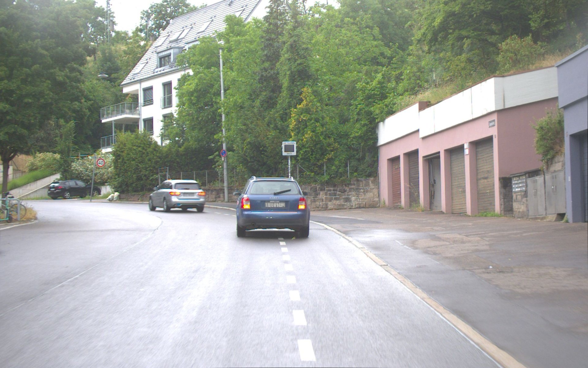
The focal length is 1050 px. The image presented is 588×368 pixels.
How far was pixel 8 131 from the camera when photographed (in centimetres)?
4391

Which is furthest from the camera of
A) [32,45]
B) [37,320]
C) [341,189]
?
[341,189]

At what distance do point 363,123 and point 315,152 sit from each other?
299 cm

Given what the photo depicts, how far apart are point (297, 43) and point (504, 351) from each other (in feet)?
141

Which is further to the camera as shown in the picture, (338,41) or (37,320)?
(338,41)

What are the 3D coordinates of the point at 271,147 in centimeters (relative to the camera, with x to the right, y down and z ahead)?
(-105, -164, 5276)

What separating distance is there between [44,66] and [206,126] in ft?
82.6

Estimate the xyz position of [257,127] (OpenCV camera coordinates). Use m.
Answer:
(-1.71, -2.63, 52.40)

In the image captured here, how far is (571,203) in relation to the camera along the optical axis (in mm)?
25616

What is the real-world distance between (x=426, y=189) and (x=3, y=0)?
789 inches

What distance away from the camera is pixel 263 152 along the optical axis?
53.0 meters

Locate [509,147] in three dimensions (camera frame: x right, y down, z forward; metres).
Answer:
(6.61, -0.97, 31.99)

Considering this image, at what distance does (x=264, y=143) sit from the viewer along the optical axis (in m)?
52.3

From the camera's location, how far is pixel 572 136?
26313 mm

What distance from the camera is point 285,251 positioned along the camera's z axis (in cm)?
1971

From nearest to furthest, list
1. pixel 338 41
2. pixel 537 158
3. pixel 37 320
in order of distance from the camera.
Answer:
pixel 37 320 < pixel 537 158 < pixel 338 41

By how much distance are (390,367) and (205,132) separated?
2432 inches

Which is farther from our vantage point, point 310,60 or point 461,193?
point 310,60

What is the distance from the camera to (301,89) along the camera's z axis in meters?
50.6

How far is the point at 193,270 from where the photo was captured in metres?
16.0

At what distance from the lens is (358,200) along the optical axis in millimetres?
48360

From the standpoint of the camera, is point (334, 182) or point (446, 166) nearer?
point (446, 166)

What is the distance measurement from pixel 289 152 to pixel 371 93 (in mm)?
5304
